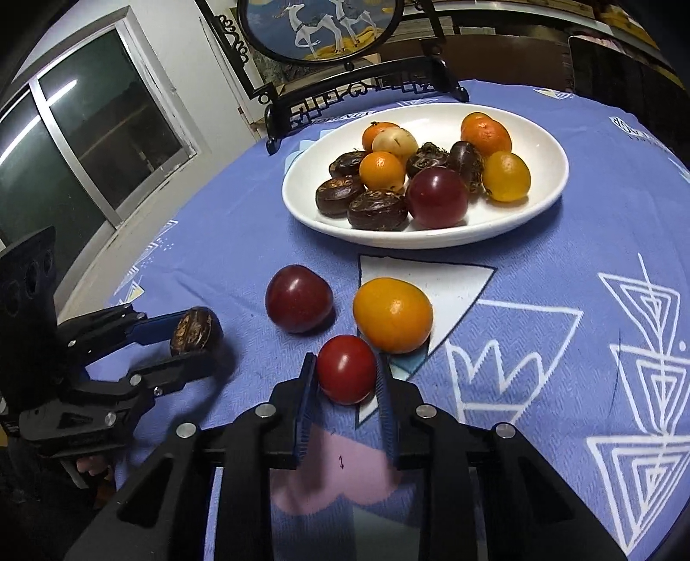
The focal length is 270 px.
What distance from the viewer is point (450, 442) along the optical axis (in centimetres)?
6.3

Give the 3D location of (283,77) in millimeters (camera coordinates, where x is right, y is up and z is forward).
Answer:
(-399, 1354, 1219)

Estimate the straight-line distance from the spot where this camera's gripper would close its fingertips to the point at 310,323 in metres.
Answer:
0.033

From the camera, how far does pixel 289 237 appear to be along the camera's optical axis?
0.744 feet

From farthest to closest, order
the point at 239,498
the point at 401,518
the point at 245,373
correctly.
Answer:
1. the point at 245,373
2. the point at 401,518
3. the point at 239,498

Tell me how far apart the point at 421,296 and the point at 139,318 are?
182 mm

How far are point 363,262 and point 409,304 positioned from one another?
7.2 cm

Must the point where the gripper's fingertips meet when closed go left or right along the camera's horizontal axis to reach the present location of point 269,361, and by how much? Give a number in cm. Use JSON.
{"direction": "left", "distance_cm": 4.8}

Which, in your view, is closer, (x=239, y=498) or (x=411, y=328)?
(x=239, y=498)

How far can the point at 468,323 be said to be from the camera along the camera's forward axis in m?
0.128

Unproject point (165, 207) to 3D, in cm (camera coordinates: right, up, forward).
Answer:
(-87.2, 41.6, 100.7)

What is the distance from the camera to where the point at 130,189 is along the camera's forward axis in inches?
34.96

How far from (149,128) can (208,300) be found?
1.375 metres

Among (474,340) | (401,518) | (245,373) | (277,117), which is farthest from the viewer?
(277,117)

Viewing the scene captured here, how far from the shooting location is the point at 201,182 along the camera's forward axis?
1127 mm

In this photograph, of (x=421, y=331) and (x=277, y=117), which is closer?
(x=421, y=331)

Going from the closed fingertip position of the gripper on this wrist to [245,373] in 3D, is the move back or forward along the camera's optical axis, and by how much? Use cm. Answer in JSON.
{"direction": "forward", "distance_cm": 2.4}

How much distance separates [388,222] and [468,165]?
6.9cm

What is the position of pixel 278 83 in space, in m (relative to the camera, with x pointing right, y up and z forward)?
(-0.426, 1.302, 1.220)

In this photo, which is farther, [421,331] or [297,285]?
[297,285]

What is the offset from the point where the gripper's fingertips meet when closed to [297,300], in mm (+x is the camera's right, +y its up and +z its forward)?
(-27, 33, 8)

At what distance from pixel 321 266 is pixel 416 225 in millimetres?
73

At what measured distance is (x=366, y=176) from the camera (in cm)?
19.1

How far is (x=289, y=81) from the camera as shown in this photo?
1230 mm

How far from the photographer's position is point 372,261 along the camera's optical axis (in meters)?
0.176

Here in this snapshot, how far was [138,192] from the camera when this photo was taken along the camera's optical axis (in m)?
0.921
